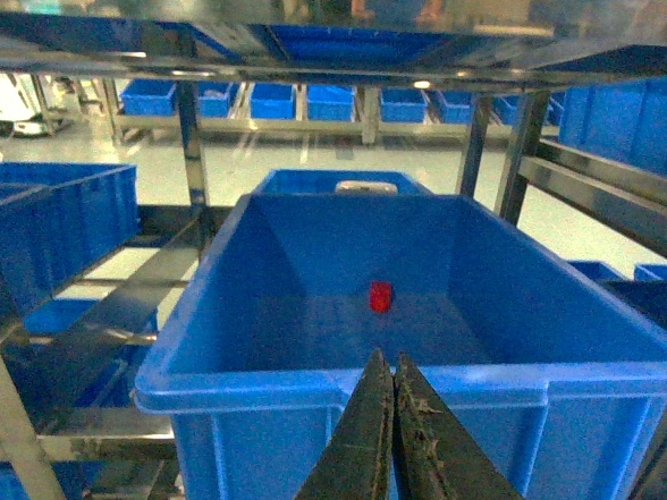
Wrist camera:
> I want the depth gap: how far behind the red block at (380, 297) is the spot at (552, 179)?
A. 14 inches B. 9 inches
B
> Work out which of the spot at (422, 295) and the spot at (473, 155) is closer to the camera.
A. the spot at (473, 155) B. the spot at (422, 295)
B
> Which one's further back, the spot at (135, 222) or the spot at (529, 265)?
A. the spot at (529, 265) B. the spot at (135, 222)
B
